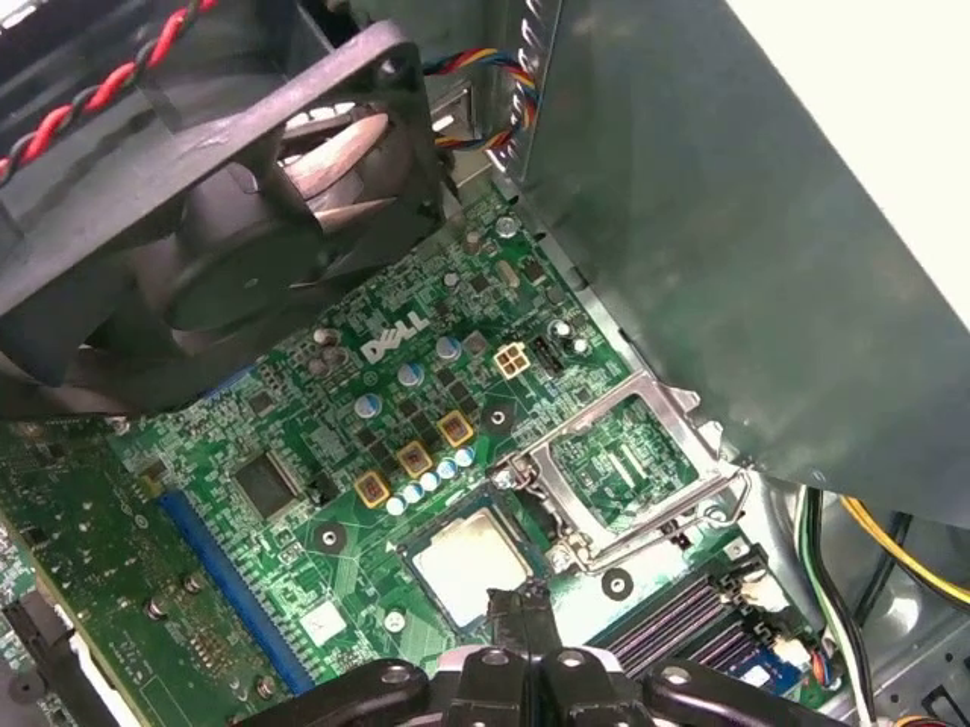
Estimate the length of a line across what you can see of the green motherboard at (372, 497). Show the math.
Actual span ≈ 18.2 cm
Edge pixels: (90, 639), (629, 369)
Span in the image = √((629 − 90)² + (639 − 369)²) = 603 px
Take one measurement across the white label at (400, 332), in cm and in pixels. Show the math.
Actual span ≈ 2.5 cm
Edge pixels: (365, 357), (420, 318)
Span in the image = √((420 − 365)² + (357 − 318)²) = 67 px
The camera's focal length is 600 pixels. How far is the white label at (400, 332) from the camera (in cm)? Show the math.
Distance = focal length × actual span ÷ span in the image = 600 × 2.5 ÷ 67 = 22.4 cm
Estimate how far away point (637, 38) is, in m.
0.11
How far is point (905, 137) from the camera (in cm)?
8.1
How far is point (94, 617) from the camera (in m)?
0.15
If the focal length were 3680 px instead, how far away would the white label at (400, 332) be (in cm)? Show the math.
Distance = focal length × actual span ÷ span in the image = 3680 × 2.5 ÷ 67 = 137.3 cm
